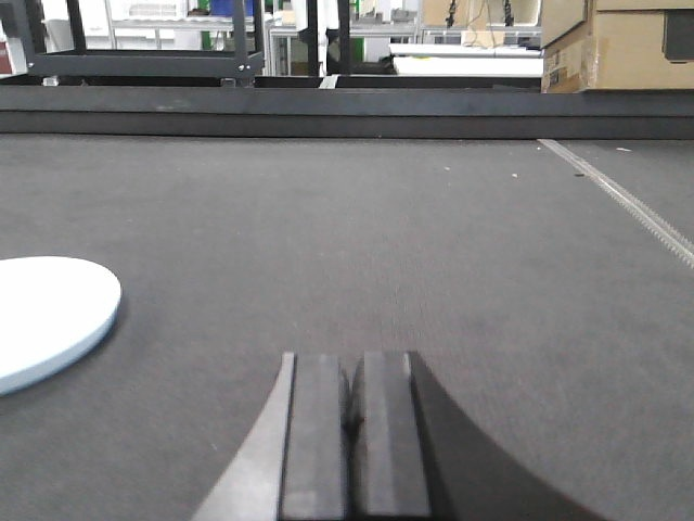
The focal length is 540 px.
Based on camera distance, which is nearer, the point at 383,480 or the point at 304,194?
the point at 383,480

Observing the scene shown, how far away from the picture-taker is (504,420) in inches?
12.84

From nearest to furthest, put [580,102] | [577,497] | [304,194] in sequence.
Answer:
[577,497] → [304,194] → [580,102]

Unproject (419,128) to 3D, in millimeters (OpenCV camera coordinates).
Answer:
(129, -203, 955)

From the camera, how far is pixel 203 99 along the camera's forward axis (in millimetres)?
969

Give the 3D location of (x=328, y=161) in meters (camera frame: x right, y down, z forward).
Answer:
(-0.029, -0.127, 0.837)

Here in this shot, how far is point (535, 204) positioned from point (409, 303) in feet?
0.999

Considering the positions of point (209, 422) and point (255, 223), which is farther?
point (255, 223)

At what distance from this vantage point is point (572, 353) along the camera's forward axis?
1.270 feet

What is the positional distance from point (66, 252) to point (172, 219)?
0.119 meters

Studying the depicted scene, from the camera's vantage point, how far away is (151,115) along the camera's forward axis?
0.993m

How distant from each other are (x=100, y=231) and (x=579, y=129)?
812 millimetres

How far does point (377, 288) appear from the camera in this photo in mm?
475

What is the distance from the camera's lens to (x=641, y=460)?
0.295 metres

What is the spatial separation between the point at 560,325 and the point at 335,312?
17.7cm

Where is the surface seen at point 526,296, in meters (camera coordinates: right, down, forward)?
(0.155, 0.047, 0.463)

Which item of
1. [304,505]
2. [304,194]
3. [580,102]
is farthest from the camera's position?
[580,102]

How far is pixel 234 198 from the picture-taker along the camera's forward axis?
0.687 m

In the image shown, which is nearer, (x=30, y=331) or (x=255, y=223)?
(x=30, y=331)

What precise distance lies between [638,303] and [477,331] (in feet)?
0.492

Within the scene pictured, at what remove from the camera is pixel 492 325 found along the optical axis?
0.422 meters

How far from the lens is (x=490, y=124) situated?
3.136 ft
